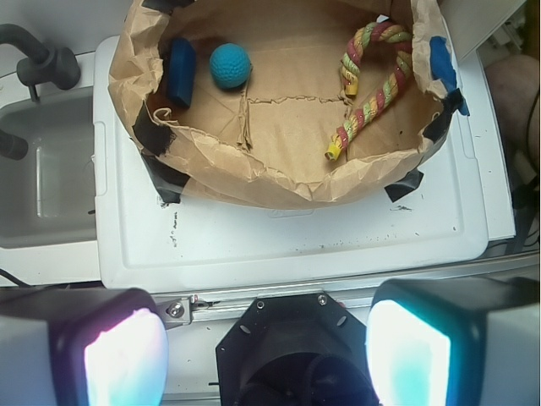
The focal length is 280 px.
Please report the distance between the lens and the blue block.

roughly 27.0 centimeters

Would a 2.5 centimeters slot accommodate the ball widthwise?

no

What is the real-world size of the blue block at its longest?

roughly 7.0 centimeters

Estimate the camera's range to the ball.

roughly 26.2 centimeters

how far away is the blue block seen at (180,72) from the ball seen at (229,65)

roughly 5.0 centimeters

